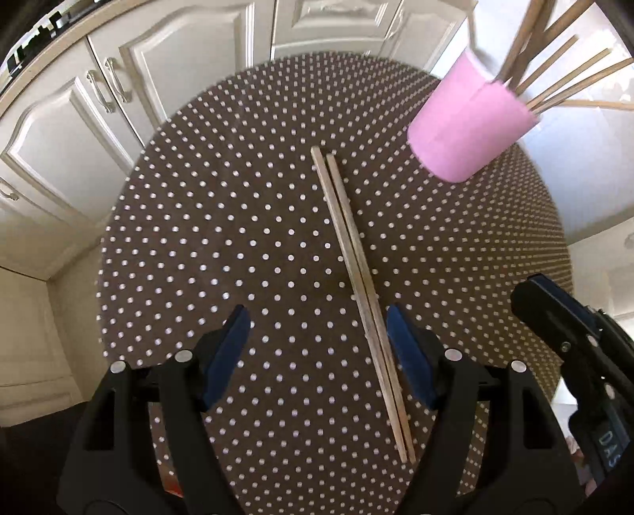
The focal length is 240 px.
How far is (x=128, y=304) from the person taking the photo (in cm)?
12.5

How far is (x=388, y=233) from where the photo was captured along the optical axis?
0.562ft

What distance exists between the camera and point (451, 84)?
0.436 ft

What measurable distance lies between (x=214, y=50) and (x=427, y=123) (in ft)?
1.708

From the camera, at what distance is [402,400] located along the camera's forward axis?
5.34 inches

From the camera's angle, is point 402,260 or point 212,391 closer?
point 212,391

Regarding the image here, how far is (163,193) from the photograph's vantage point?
150 millimetres

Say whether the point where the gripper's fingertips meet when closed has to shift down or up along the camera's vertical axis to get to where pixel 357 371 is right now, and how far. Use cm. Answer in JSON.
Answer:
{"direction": "down", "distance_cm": 4.7}

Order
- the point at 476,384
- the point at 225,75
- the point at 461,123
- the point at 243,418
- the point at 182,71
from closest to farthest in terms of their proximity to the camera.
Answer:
the point at 476,384 → the point at 243,418 → the point at 461,123 → the point at 182,71 → the point at 225,75

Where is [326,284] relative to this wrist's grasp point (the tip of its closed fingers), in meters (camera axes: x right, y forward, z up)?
(0.005, 0.023, 0.010)

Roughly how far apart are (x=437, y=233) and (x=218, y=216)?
16.4 cm

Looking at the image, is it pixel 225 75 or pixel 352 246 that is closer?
pixel 352 246

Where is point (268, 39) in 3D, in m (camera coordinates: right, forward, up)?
(-0.124, 0.431, 0.505)

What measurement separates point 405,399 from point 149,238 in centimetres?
21.1

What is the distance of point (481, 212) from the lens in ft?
0.649

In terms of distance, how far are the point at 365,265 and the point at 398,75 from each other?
0.248m

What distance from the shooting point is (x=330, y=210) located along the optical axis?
0.164m

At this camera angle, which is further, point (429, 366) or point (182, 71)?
point (182, 71)

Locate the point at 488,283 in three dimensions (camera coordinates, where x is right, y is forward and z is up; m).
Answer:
(0.151, 0.177, -0.033)

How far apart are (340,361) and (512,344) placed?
178mm

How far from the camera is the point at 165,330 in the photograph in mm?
127

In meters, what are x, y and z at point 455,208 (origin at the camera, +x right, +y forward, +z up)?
(0.121, 0.191, 0.033)

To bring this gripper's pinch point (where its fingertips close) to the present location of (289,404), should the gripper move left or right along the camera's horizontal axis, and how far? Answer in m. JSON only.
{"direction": "left", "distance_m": 0.018}

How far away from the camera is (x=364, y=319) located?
0.150 meters

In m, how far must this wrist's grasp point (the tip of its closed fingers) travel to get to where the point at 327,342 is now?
0.029

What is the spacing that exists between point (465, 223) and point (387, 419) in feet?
0.566

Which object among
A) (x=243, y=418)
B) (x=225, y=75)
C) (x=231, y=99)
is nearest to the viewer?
(x=243, y=418)
